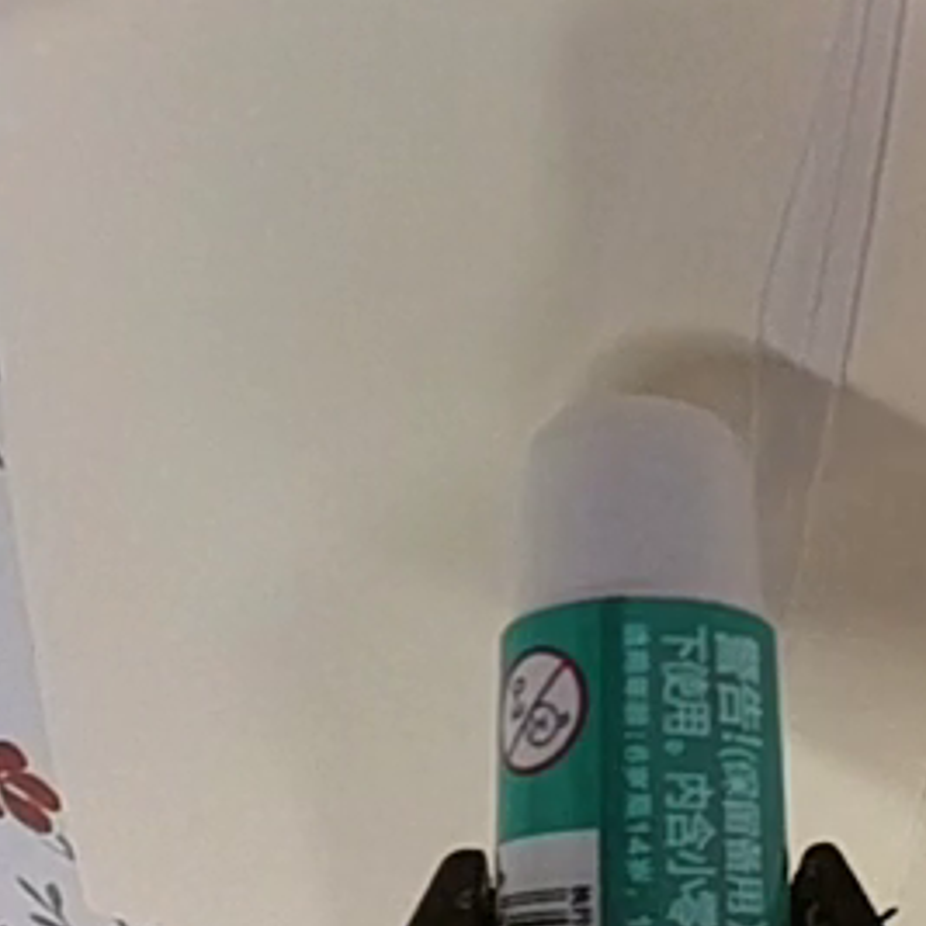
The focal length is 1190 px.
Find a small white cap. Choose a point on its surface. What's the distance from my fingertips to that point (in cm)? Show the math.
Where the fingertips would meet: at (645, 897), depth ≈ 9.3 cm
Small white cap: at (636, 480), depth ≈ 9.4 cm
Ahead = object depth - fingertip depth = 9.4 - 9.3 = 0.1 cm
Right of the fingertips ≈ -0.1 cm
Down from the fingertips ≈ -3.7 cm
Straight-line distance = √(ahead² + right² + down²) = √(0.1² + (-0.1)² + (-3.7)²) = 3.7 cm
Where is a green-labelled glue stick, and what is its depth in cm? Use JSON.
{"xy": [643, 768], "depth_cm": 8.0}
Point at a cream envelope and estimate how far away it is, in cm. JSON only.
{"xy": [442, 81], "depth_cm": 10.4}
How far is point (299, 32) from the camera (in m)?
0.10
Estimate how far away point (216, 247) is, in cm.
11.2
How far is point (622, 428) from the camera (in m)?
0.10
